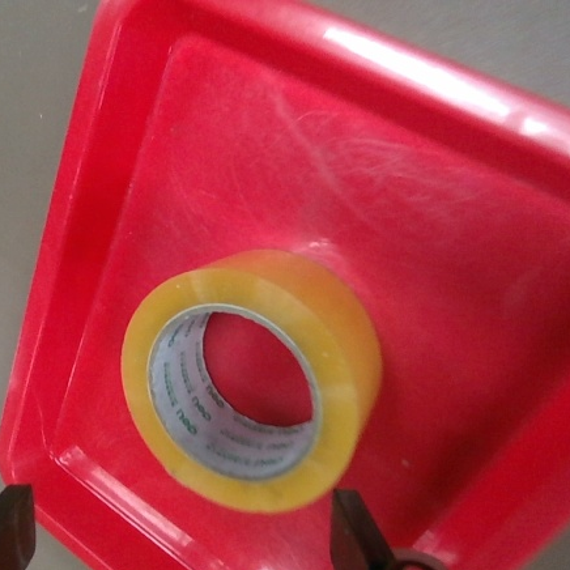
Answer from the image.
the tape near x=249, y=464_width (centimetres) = 12.0
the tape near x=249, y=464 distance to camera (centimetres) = 23.5
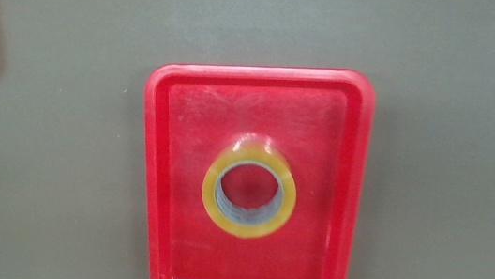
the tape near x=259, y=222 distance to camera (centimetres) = 44.6
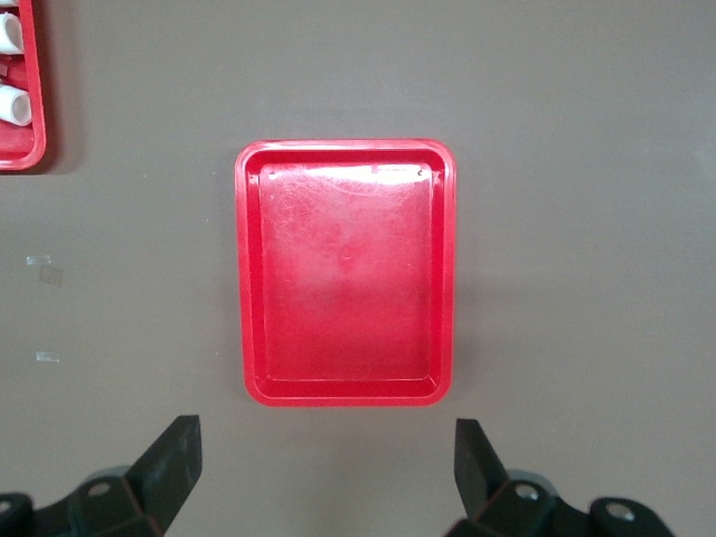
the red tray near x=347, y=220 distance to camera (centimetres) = 55.0
